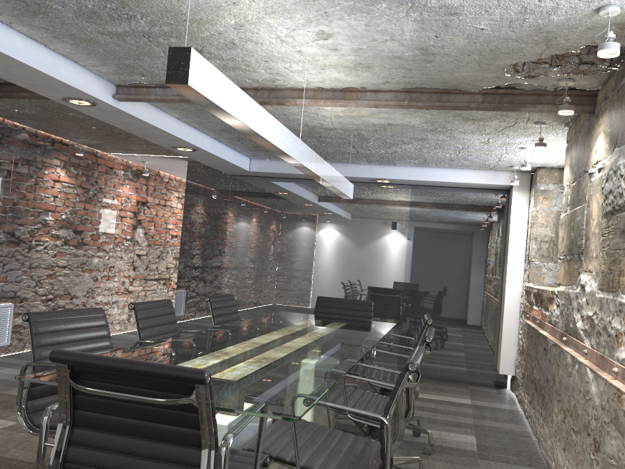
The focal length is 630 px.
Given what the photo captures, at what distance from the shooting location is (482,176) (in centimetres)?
625

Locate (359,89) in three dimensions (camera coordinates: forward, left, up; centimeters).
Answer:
(370, -27, 84)

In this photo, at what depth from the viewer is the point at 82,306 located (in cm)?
547

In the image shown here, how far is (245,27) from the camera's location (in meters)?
2.83

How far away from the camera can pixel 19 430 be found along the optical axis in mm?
3662

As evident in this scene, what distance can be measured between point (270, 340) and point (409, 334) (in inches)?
145

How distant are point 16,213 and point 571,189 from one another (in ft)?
12.4

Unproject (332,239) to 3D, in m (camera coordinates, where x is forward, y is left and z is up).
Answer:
(6.96, -0.22, -0.05)

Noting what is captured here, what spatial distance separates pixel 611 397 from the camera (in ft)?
8.28

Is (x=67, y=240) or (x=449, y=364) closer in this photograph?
(x=67, y=240)

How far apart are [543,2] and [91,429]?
211cm

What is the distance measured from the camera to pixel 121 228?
19.7 ft

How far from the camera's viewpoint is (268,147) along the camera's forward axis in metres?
2.84

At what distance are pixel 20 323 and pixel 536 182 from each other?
4523mm

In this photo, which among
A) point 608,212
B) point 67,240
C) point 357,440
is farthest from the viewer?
point 67,240

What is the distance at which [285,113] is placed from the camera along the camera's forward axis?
4485 mm

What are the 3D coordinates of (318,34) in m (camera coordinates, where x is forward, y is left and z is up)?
(2.86, -0.03, 0.90)

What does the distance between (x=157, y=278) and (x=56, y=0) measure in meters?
4.46

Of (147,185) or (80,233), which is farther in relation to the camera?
(147,185)

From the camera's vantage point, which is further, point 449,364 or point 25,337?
point 449,364

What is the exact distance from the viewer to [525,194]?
20.2 feet

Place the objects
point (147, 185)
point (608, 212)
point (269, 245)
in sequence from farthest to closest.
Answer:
point (269, 245)
point (147, 185)
point (608, 212)

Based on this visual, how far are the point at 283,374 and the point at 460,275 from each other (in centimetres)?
457
